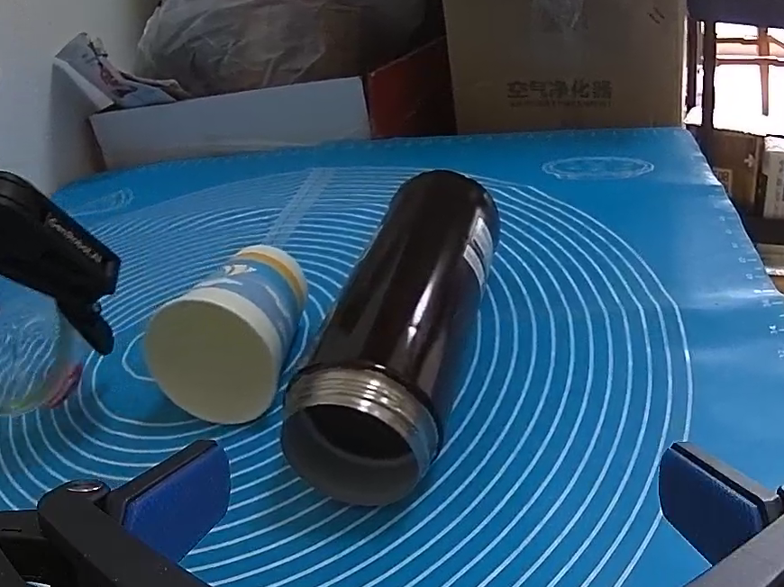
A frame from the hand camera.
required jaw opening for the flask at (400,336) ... 61 mm
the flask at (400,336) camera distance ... 262 mm
